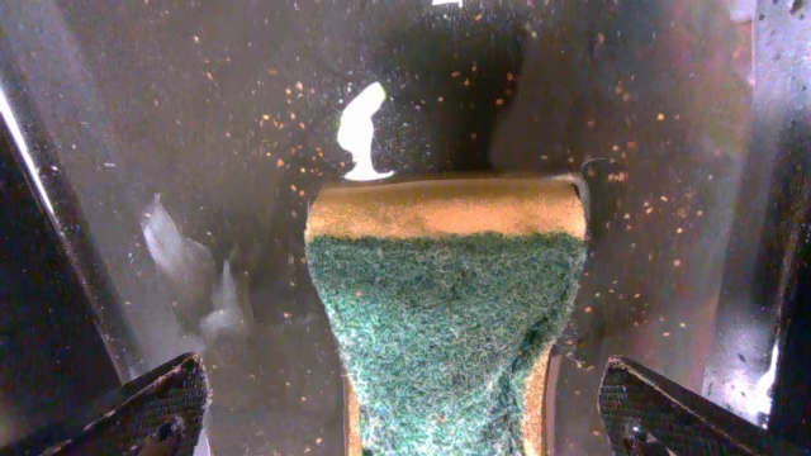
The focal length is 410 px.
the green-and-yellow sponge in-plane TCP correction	Right by 0.01 metres, up by 0.03 metres
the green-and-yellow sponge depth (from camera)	0.08 metres
